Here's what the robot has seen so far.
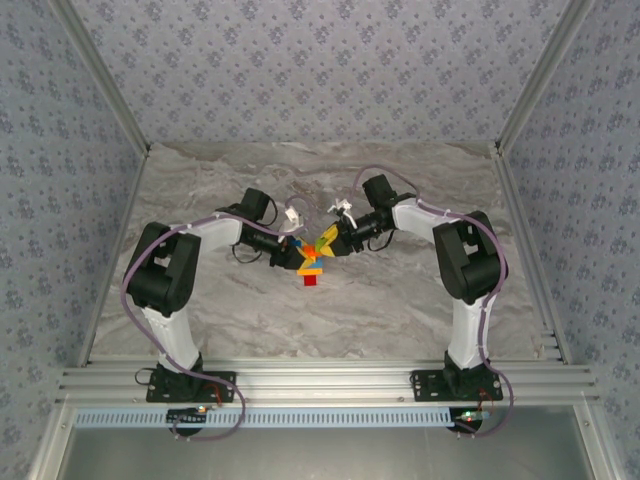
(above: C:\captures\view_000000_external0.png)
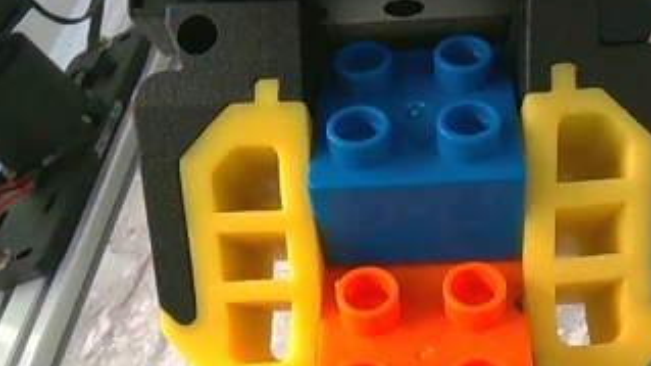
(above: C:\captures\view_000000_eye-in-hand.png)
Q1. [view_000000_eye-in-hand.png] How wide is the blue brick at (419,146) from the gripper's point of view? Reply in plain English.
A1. About 3.0 centimetres, judging by the image.

